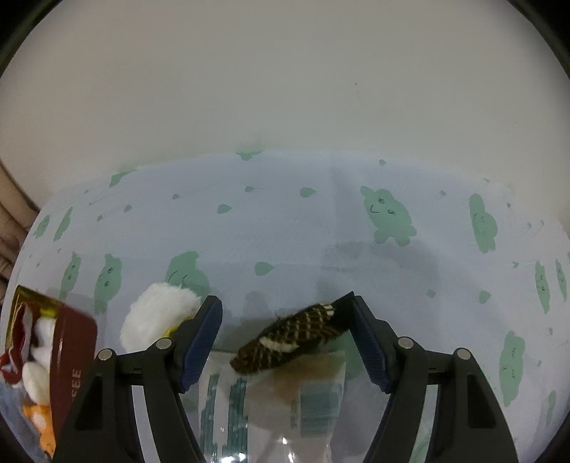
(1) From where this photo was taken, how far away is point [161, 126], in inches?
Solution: 7.8
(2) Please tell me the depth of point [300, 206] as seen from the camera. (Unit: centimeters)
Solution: 18.6
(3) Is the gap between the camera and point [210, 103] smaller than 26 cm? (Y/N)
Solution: Y.
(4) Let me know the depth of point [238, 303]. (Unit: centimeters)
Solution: 14.7
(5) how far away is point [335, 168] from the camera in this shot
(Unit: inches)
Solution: 8.0
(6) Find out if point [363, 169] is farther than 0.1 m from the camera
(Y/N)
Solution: Y.
